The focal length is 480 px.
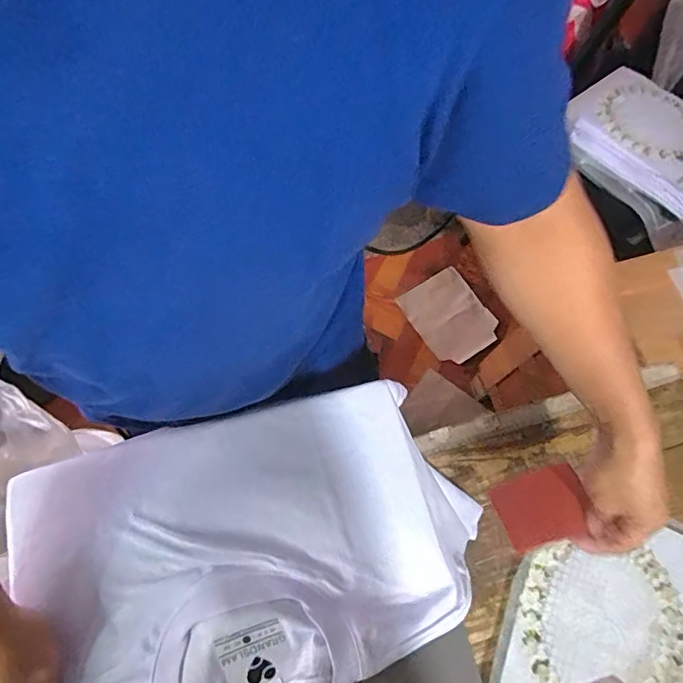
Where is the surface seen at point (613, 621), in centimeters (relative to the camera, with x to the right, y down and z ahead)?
(30.5, 31.4, 54.2)

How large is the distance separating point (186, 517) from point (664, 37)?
1.366 m

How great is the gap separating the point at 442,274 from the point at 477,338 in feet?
0.752

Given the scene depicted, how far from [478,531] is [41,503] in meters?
0.470

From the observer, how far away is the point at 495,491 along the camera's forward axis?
51.7 centimetres

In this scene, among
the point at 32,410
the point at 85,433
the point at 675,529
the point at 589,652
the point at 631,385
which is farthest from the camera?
the point at 85,433

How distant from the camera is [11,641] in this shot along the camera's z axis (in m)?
0.374

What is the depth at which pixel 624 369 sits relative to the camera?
384 millimetres

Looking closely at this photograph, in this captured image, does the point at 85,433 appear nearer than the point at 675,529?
No

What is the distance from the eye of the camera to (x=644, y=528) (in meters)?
0.421

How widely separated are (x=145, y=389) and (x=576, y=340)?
0.342m

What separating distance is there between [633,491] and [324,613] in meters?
0.285

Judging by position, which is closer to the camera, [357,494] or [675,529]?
[357,494]

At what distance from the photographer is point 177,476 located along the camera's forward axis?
46.9cm

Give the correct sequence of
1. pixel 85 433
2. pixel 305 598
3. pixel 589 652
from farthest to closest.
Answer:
1. pixel 85 433
2. pixel 589 652
3. pixel 305 598

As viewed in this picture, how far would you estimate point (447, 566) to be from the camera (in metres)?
0.452

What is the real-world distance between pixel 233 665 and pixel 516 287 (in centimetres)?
39.9

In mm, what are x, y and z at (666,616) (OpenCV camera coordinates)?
(366, 310, 543)

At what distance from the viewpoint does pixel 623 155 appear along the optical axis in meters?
0.936

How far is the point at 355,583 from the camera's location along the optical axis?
43.6cm

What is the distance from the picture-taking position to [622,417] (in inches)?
15.57

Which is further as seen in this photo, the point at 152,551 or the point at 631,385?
the point at 152,551

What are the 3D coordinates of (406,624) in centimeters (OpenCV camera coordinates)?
(5.7, 24.8, 42.3)
